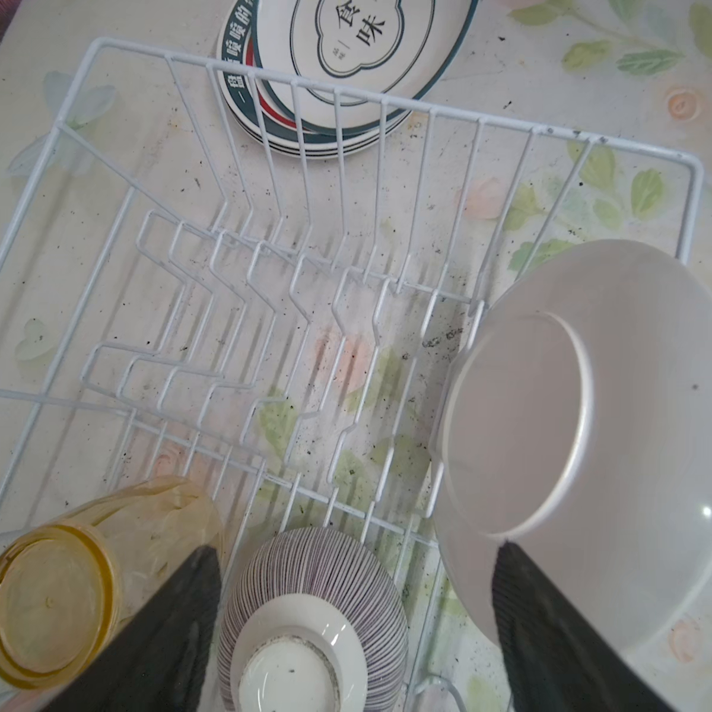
Someone directly in front of the camera, looking back at it, wants to face the amber tumbler at x=50, y=604. Should they turn left or right?

right

Should a rope on the white plate at x=604, y=432 be pulled leftwards to centre it in the frame?

yes

